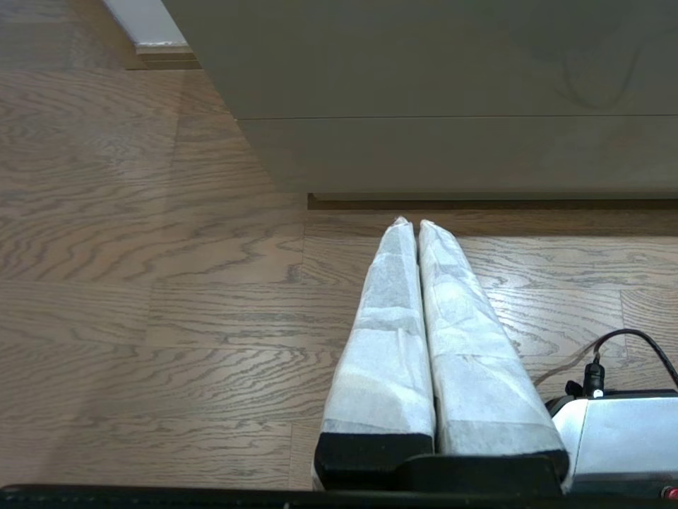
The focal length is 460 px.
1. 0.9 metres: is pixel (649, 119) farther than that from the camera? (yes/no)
no
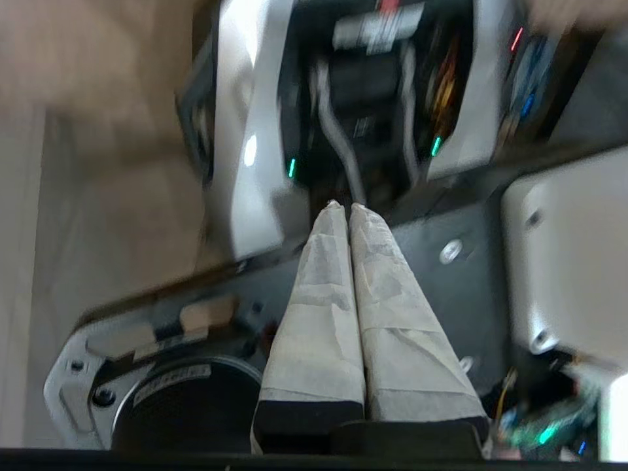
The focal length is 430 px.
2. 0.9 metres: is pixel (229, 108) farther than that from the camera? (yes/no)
no
